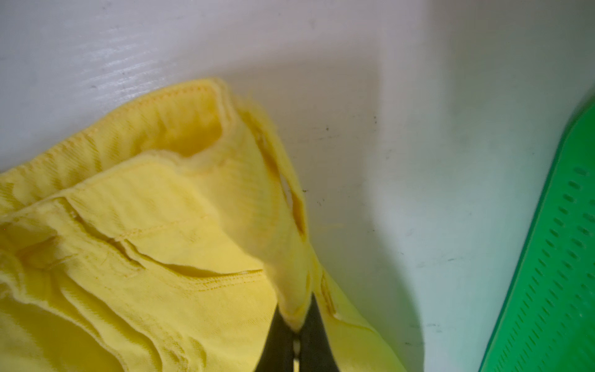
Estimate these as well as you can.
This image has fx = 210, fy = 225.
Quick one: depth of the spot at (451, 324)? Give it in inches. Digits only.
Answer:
7.2
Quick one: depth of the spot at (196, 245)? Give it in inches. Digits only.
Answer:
4.3
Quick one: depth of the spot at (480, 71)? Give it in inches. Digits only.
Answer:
4.1
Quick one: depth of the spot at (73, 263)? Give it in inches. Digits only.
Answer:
4.2
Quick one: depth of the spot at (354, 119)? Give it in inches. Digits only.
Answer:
4.3
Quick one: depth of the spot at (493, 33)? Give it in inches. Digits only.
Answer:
3.8
